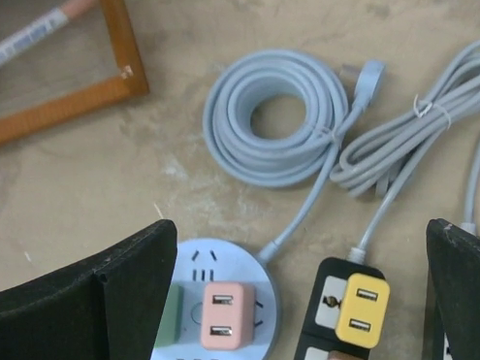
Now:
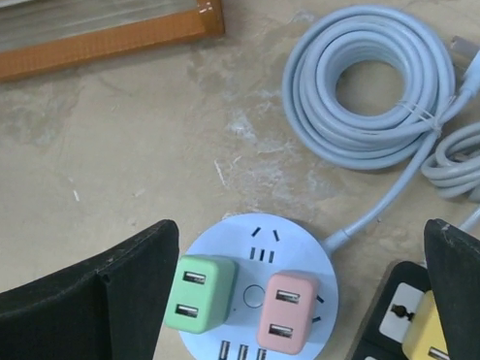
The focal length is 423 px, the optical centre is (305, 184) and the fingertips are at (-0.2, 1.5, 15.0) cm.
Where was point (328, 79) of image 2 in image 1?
[239, 114]
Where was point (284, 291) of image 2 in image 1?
[219, 295]
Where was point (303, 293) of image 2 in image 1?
[235, 294]
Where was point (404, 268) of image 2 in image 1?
[328, 263]
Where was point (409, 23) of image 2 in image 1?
[301, 59]
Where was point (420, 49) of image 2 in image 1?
[312, 77]
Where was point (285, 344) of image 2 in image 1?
[226, 342]
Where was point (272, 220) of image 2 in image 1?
[208, 243]
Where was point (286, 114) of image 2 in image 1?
[210, 150]
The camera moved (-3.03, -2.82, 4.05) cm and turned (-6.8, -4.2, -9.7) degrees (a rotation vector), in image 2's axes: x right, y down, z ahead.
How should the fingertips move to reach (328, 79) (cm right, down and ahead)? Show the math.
Same point in image 1: (239, 114)
Lens distortion: small
Without the rotation = (239, 114) rotated by (6.8, 4.2, 9.7) degrees = (286, 54)
Disparity in x = 286 - 328 = -42 px
Pixels from centre = 286 - 305 = -19 px
Depth = (focal length * move right - pixels from centre * move ahead) / disparity = (423 * (-3.03) - (-19) * 4.05) / (-42) = (-1281.69 - (-76.95)) / (-42) = -1204.74 / (-42) = 28.7 cm
Right of the camera = (x - centre x) * depth / focal length = (328 - 305) * 28.7 / 423 = 1.6 cm
Down from the camera = (y - centre y) * depth / focal length = (79 - 184) * 28.7 / 423 = -7.1 cm
From the fingertips = (right, down, depth) - fingertips = (1.6, -7.1, 28.7) - (-0.2, 1.5, 15.0) = (1.8, -8.6, 13.7) cm
Is that point where the fingertips would close? no
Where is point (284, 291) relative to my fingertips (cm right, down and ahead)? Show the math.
Same point in image 1: (219, 295)
Lens distortion: small
Without the rotation = (219, 295) rotated by (6.8, 4.2, 9.7) degrees = (240, 229)
Disparity in y = 229 - 291 = -62 px
Pixels from centre = 229 - 184 = 45 px
Depth = (focal length * move down - pixels from centre * move ahead) / disparity = (423 * (-2.82) - 45 * 4.05) / (-62) = (-1192.86 - 182.25) / (-62) = -1375.11 / (-62) = 22.2 cm
Right of the camera = (x - centre x) * depth / focal length = (284 - 305) * 22.2 / 423 = -1.1 cm
Down from the camera = (y - centre y) * depth / focal length = (291 - 184) * 22.2 / 423 = 5.6 cm
From the fingertips = (right, down, depth) - fingertips = (-1.1, 5.6, 22.2) - (-0.2, 1.5, 15.0) = (-0.9, 4.1, 7.2) cm
Is that point where the fingertips would close? no
